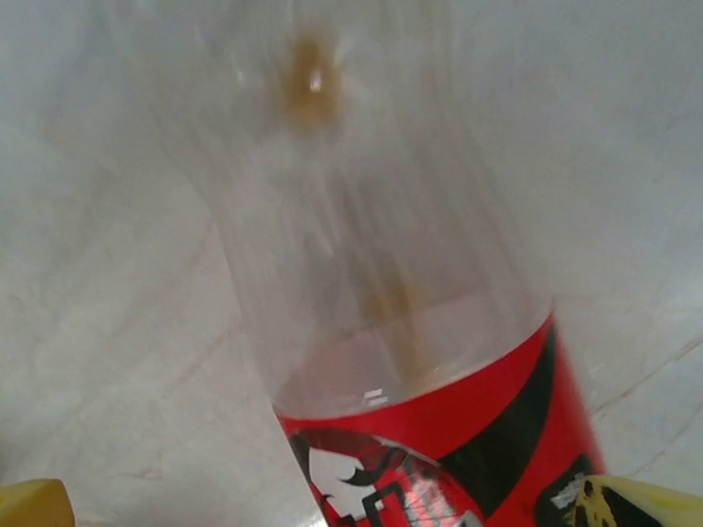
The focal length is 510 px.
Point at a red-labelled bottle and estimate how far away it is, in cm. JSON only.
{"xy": [385, 298], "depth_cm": 16.1}
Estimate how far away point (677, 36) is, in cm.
13.8
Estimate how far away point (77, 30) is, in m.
0.15
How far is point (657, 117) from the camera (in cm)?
14.3
